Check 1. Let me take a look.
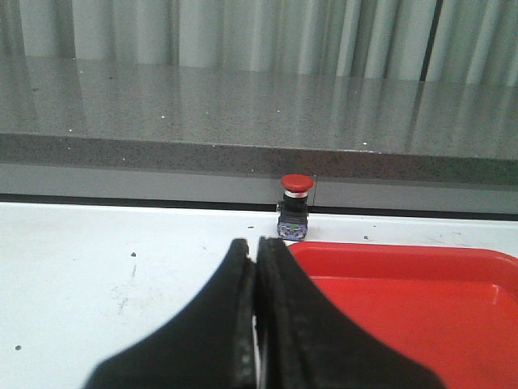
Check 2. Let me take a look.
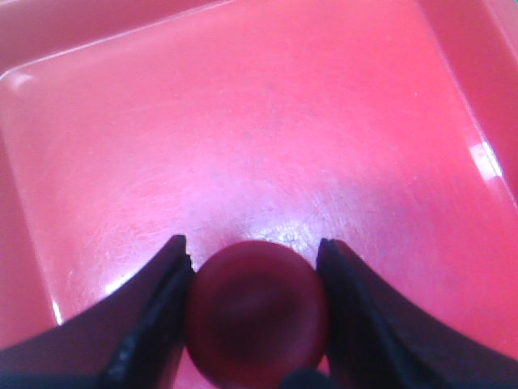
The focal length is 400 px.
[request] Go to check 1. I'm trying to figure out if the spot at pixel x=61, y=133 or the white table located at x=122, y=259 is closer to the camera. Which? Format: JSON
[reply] {"answer": "white table located at x=122, y=259"}
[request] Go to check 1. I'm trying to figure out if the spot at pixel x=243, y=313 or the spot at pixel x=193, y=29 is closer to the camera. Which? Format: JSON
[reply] {"answer": "spot at pixel x=243, y=313"}
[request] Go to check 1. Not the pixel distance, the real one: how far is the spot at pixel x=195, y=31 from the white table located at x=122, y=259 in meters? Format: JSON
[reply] {"answer_m": 0.778}
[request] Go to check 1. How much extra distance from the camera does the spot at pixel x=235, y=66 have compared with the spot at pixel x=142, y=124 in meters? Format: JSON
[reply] {"answer_m": 0.551}
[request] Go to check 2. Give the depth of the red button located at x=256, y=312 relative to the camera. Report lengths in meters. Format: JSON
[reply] {"answer_m": 0.101}
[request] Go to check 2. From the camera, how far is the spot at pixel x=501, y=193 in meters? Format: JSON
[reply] {"answer_m": 0.191}
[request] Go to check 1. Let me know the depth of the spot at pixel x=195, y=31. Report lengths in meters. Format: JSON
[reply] {"answer_m": 1.051}
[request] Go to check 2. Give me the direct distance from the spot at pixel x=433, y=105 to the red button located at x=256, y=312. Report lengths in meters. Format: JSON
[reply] {"answer_m": 0.150}
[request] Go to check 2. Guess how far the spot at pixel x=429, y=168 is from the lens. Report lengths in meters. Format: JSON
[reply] {"answer_m": 0.194}
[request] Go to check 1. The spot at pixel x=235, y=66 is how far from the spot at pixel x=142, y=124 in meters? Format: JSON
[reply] {"answer_m": 0.608}
